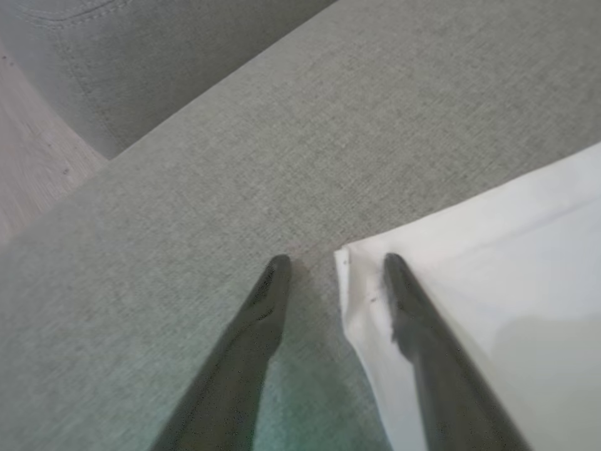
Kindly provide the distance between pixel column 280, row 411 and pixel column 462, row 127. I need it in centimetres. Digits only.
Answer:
11.4
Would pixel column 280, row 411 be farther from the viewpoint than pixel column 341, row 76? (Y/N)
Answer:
N
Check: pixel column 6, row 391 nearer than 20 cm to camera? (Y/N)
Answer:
Y
